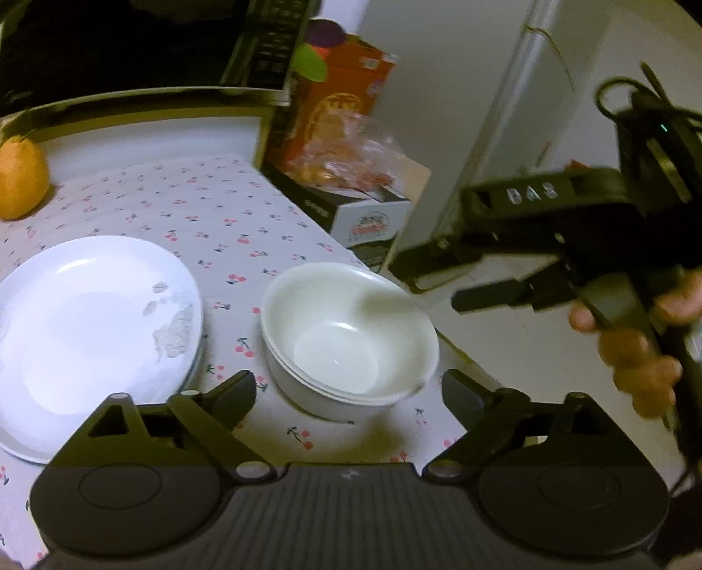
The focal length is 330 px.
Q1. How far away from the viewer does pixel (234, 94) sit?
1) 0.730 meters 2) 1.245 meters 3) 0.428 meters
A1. 3

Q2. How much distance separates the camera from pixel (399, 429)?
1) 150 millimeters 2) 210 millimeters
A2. 2

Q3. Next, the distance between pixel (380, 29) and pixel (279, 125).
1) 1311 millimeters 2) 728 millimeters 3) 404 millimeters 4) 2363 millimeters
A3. 3

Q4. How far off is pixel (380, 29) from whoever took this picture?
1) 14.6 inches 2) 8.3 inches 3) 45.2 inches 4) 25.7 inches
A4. 4

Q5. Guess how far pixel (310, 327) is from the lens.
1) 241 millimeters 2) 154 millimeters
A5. 1

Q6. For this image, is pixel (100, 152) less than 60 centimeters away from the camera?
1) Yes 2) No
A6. 1

